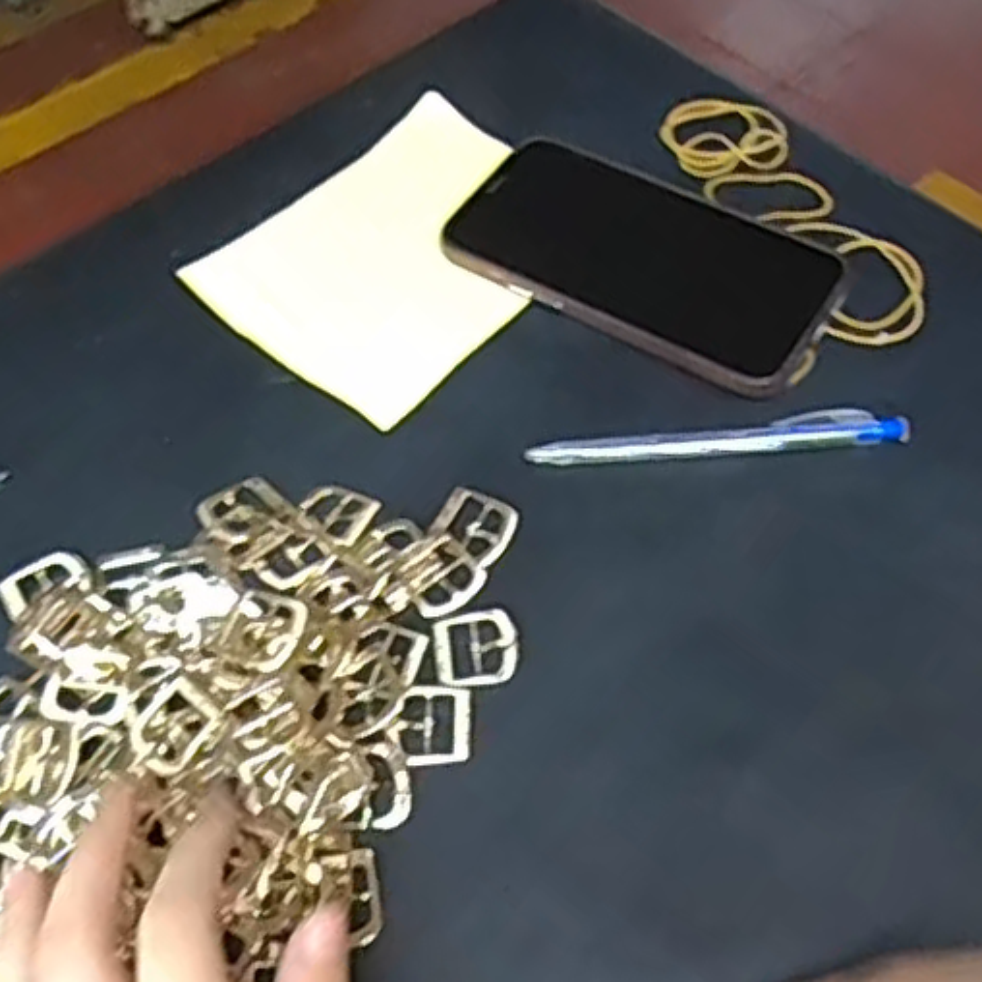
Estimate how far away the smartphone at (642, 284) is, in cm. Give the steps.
Opposite edges: (473, 194), (819, 335)
True span parallel to the image plane ≈ 15.6 cm
Span in pixels = √((819 - 473)² + (335 - 194)²) = 374 px
Focal length ≈ 1120 px
Depth = focal length · true span / span in pixels = 1120 · 15.6 / 374 = 46.7 cm
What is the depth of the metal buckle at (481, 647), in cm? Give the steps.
Opposite edges: (433, 647), (519, 647)
True span parallel to the image plane ≈ 2.9 cm
Span in pixels = 519 - 433 = 86 px
Depth = focal length · true span / span in pixels = 1120 · 2.9 / 86 = 37.8 cm
